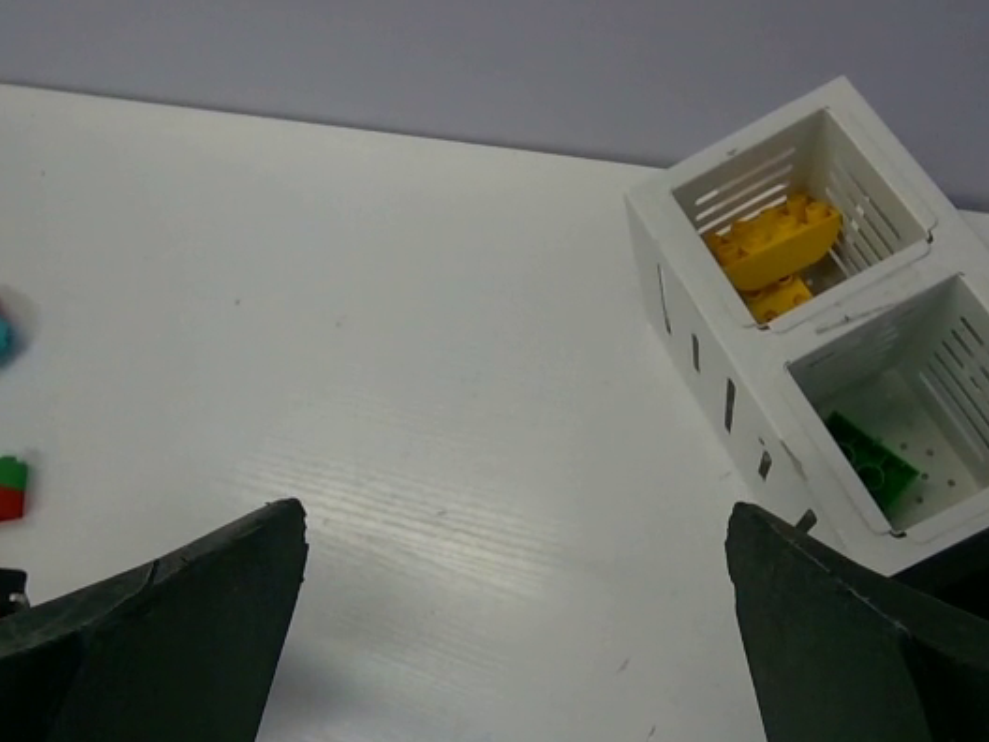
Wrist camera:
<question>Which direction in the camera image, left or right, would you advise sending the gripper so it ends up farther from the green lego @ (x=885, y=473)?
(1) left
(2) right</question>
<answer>1</answer>
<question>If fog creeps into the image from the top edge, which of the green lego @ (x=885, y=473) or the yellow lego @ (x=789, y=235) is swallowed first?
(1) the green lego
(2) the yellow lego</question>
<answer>2</answer>
